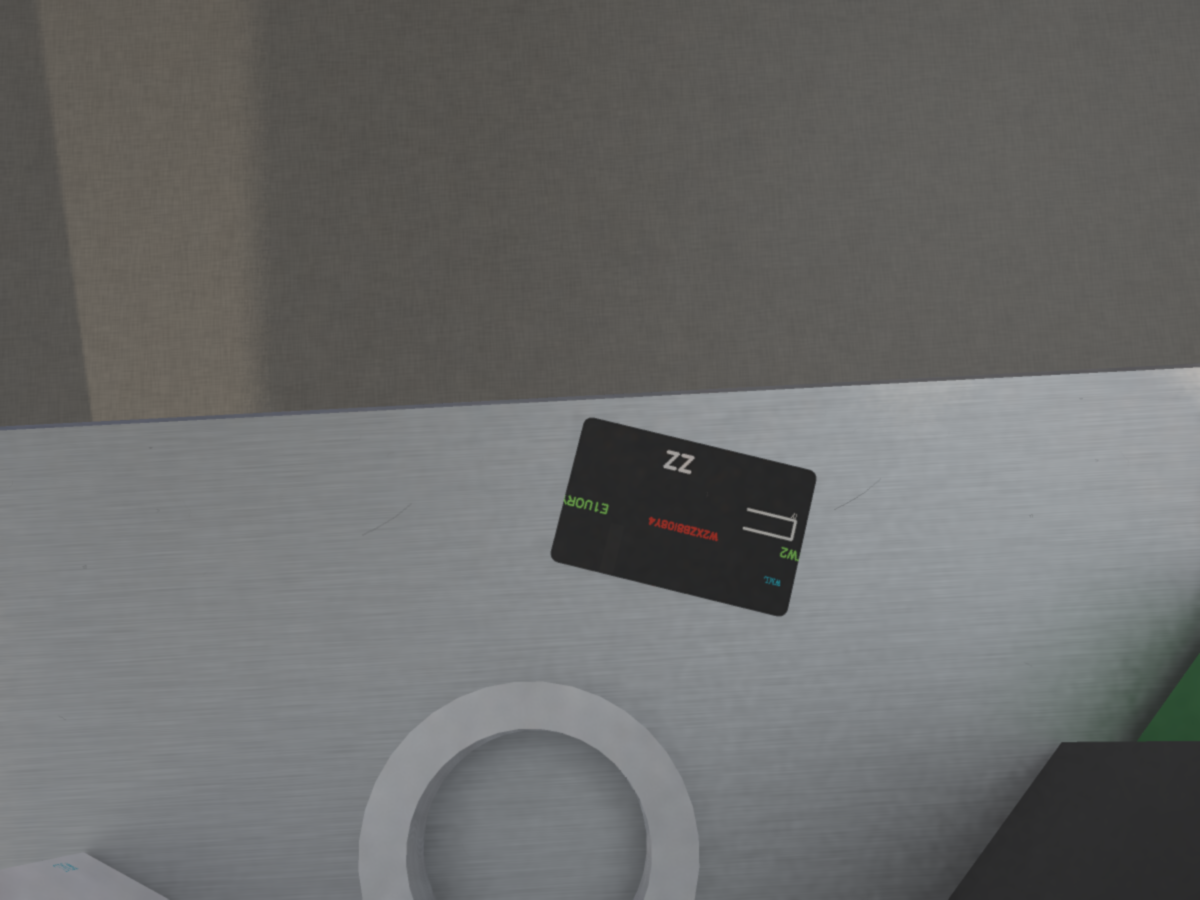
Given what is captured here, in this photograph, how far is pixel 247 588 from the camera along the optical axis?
0.51 m

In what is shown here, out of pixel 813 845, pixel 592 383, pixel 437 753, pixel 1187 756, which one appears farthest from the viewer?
pixel 592 383

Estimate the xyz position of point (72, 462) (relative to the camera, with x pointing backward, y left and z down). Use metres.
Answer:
(-0.523, 0.189, 0.004)

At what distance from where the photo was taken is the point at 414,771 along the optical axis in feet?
1.49

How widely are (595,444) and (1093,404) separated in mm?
181

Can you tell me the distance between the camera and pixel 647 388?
1.46 metres

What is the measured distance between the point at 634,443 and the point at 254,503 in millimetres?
137

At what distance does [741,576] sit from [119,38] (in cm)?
125.0

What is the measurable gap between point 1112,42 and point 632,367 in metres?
0.62

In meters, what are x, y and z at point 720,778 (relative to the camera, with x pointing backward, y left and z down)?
(-0.502, -0.041, 0.113)

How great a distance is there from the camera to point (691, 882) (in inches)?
17.65

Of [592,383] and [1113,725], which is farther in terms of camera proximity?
[592,383]

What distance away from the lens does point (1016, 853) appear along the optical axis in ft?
1.52

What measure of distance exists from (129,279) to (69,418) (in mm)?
153

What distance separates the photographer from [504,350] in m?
1.46

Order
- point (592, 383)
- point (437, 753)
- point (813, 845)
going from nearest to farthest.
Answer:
point (437, 753), point (813, 845), point (592, 383)

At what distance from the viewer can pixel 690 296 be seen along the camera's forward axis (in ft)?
4.84

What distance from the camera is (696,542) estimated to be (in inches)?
20.35

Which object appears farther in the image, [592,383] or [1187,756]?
[592,383]

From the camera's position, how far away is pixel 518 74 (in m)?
1.52

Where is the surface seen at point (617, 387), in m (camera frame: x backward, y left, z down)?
(-1.455, -0.017, -0.062)
